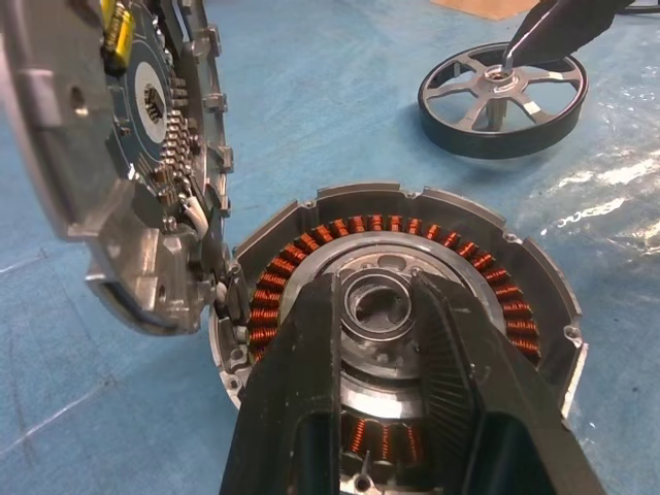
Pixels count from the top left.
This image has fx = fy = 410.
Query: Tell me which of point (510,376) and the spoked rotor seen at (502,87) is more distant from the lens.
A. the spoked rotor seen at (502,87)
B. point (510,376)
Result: A. the spoked rotor seen at (502,87)
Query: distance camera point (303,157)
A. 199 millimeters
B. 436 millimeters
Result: A. 199 millimeters
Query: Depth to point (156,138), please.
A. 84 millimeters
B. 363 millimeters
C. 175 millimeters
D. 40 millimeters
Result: A. 84 millimeters
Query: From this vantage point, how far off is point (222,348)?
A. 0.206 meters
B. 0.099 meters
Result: B. 0.099 meters
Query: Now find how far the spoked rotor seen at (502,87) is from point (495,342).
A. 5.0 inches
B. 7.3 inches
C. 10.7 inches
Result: B. 7.3 inches
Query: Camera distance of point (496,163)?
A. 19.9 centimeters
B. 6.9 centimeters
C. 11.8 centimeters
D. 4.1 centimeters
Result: A. 19.9 centimeters
